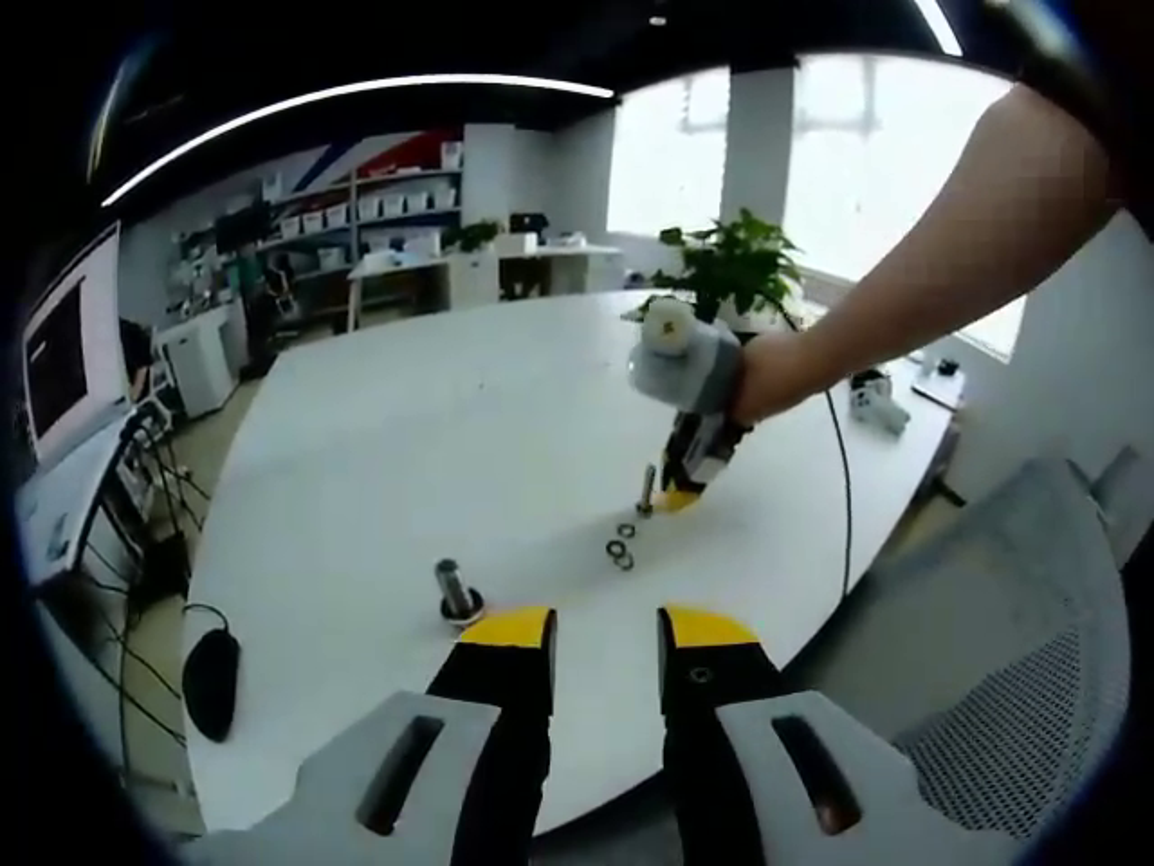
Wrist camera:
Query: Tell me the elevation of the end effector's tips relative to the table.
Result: 6.7 inches.
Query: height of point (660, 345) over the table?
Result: 7.9 inches.
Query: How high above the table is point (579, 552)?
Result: 0.0 inches.
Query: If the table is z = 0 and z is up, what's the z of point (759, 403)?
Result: 6.4 inches.
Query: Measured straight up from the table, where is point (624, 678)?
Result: 0.0 inches.
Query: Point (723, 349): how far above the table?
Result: 7.8 inches.
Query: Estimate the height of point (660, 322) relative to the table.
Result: 8.4 inches.
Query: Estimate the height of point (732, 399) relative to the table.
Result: 6.2 inches.
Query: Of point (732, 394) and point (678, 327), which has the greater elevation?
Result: Point (678, 327).
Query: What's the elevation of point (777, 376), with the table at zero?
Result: 7.3 inches.
